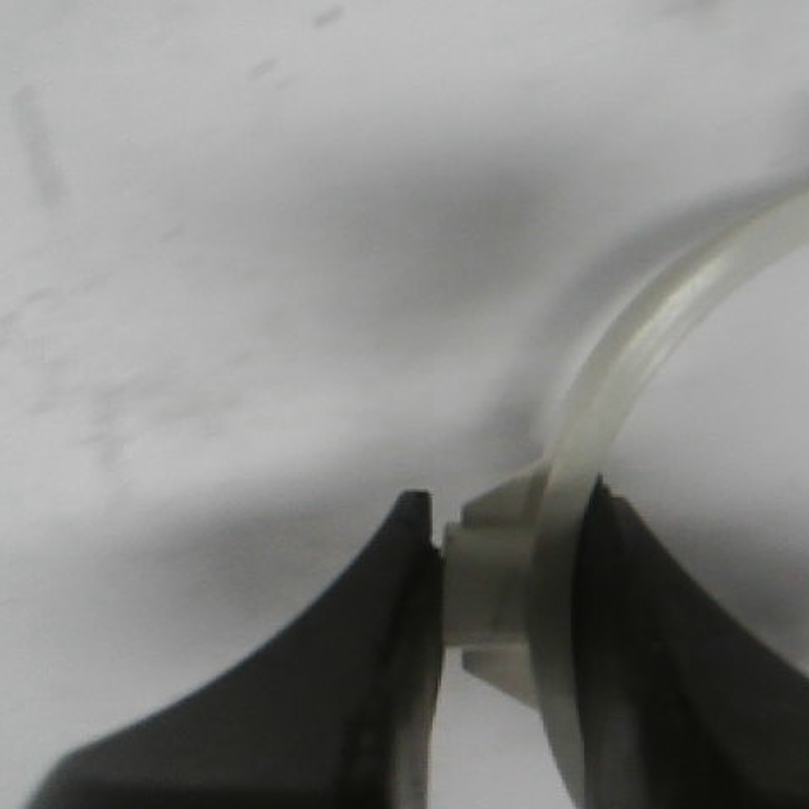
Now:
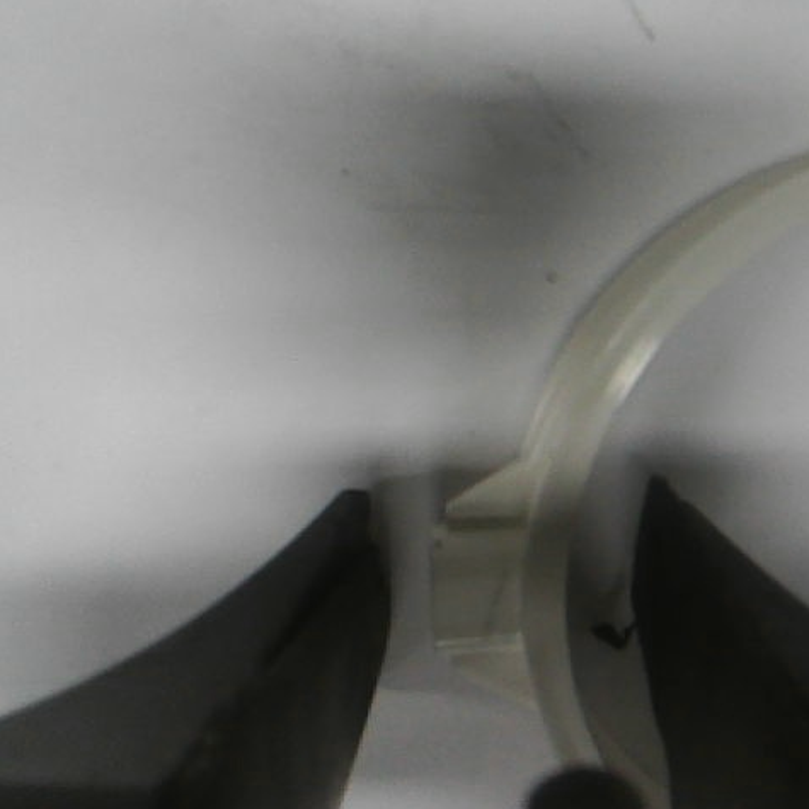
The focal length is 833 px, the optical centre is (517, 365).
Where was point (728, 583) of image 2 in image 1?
on the gripper
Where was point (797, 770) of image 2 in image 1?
on the gripper
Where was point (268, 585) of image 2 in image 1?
on the gripper
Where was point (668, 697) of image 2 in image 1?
on the gripper
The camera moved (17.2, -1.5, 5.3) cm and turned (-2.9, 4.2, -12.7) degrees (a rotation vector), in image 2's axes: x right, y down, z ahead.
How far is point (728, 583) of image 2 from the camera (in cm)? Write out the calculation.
In image 1: it moves with the camera, so can't triangulate
Estimated depth ≈ 9.4 cm
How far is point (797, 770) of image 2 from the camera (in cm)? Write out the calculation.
In image 1: it moves with the camera, so can't triangulate
Estimated depth ≈ 7.4 cm
